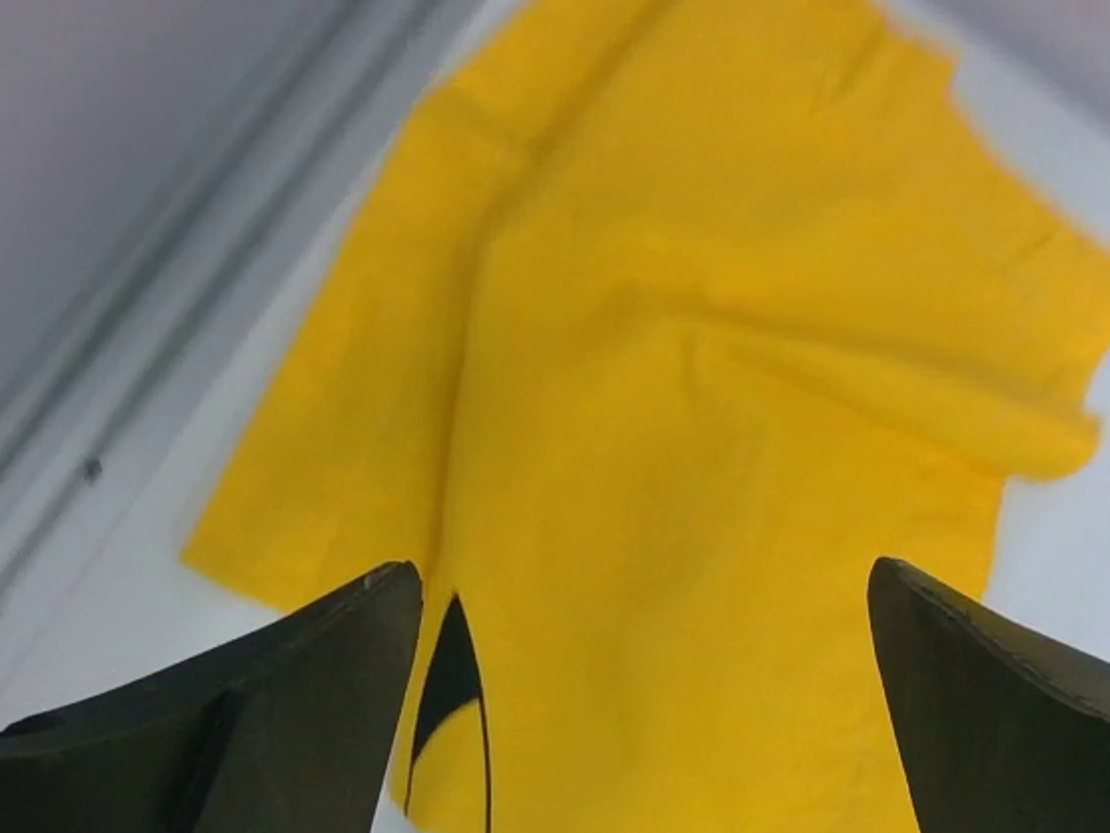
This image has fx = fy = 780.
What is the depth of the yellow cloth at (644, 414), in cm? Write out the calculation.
Real size: about 29.1 cm
Endpoints: (321, 295), (991, 543)
Size in pixels = sqrt((991 - 321)^2 + (543 - 295)^2) = 714 px
Depth = focal length * real size / size in pixels = 780 * 29.1 / 714 = 31.8 cm
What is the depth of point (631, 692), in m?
0.295
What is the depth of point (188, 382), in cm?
28.6
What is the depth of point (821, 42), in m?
0.346
